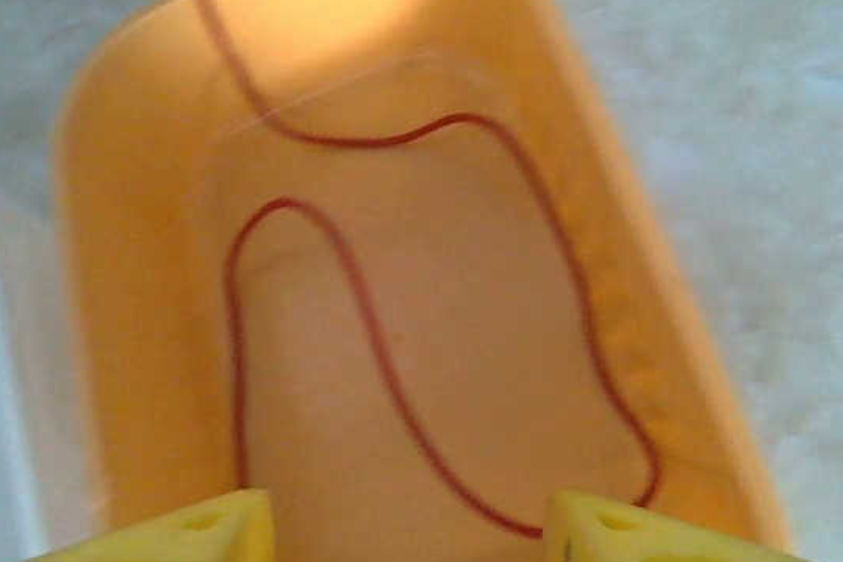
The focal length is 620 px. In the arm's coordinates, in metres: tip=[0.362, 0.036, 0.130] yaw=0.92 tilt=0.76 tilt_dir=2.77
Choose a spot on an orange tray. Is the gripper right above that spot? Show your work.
Orange tray: at (108, 268)
Spot straight below the gripper: (496, 487)
Offset right in the picture ≈ -0.118 m
Offset up in the picture ≈ 0.070 m
Picture right, in the arm's axes = (cos(yaw), sin(yaw)) = (cos(0.92), sin(0.92)) = (0.606, 0.796)
Picture up, in the arm's axes = (-sin(yaw), cos(yaw)) = (-0.796, 0.606)
Move = offset right · picture right + offset up · picture up = -0.118 · (0.606, 0.796) + 0.070 · (-0.796, 0.606) = (-0.127, -0.052) m
Target = tip + move = (0.362, 0.036) + (-0.127, -0.052) = (0.235, -0.016) m
Distance to move = √((-0.127)² + (-0.052)²) = 0.137 m
Lined up (within 0.02 m)? 0.137 ≥ 0.02, so no
